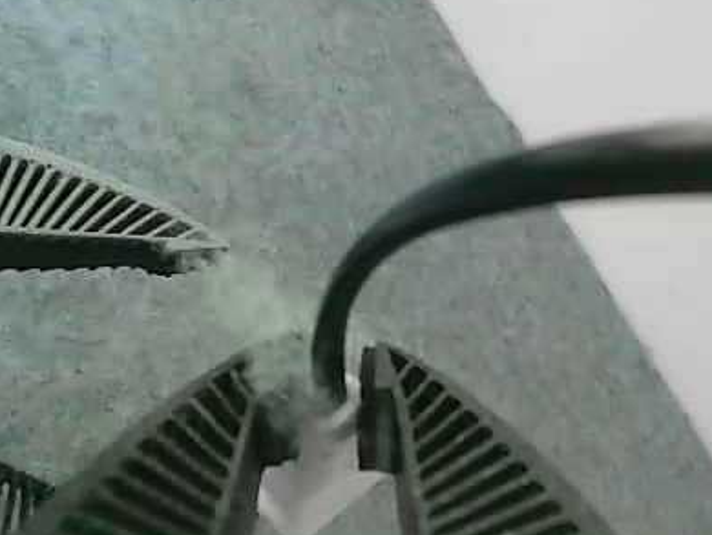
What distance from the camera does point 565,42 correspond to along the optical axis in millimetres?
559

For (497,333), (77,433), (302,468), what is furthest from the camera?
(497,333)

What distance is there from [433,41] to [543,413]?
0.29 meters

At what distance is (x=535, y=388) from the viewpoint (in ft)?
1.65

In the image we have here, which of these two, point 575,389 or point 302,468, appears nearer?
point 302,468

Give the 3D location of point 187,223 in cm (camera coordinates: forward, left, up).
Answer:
(19.8, 4.0, 1.1)

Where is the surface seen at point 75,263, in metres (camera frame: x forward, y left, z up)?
(0.187, 0.062, 0.001)

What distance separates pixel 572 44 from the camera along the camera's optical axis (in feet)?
1.82

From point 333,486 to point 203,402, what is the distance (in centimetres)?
3.2

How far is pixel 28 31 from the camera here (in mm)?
477

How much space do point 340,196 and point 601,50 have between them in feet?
0.66

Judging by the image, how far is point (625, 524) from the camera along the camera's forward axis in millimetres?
483

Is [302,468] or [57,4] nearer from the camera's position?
[302,468]

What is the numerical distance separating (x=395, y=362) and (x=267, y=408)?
21 millimetres

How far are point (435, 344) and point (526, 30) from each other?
0.25 metres

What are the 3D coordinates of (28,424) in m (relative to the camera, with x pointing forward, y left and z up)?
(0.372, 0.142, -0.068)

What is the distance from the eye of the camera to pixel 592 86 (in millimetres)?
551

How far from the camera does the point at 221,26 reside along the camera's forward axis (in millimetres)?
535

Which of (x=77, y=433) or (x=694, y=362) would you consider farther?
(x=694, y=362)

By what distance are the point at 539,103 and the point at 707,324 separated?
194 millimetres

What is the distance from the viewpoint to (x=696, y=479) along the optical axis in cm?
52.0

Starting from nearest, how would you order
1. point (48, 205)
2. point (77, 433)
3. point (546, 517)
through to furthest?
point (546, 517)
point (48, 205)
point (77, 433)

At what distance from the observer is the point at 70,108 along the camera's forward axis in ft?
1.51
